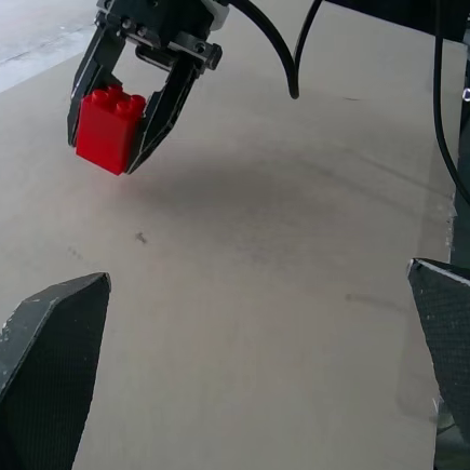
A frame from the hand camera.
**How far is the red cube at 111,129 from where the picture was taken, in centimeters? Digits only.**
25.7

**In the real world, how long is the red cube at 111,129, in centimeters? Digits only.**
5.1

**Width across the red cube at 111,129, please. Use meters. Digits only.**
0.036

